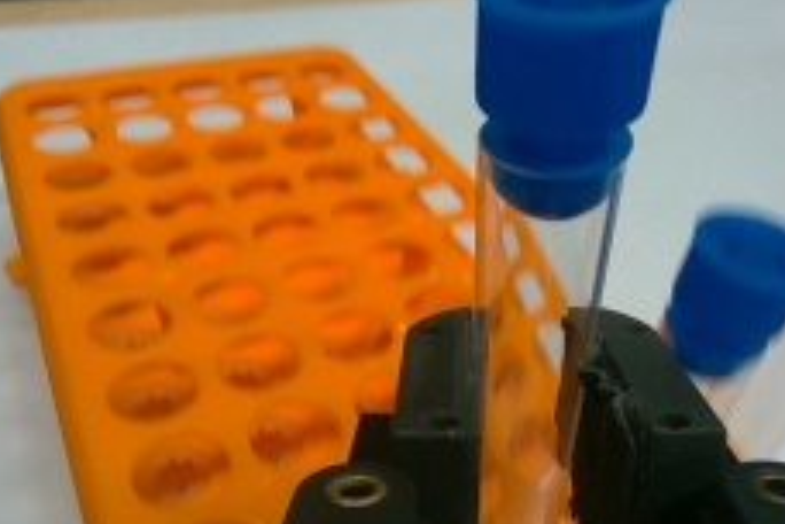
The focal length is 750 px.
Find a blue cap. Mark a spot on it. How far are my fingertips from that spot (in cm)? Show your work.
Where the fingertips would meet: pixel (518, 399), depth ≈ 11.4 cm
Blue cap: pixel (752, 270), depth ≈ 9.3 cm
Ahead = object depth − fingertip depth = 9.3 − 11.4 = -2.1 cm
Right of the fingertips ≈ 2.7 cm
Down from the fingertips ≈ -1.7 cm
Straight-line distance = √(ahead² + right² + down²) = √((-2.1)² + 2.7² + (-1.7)²) = 3.8 cm
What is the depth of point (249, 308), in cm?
18.0
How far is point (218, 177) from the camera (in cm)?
21.6
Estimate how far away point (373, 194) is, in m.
0.218
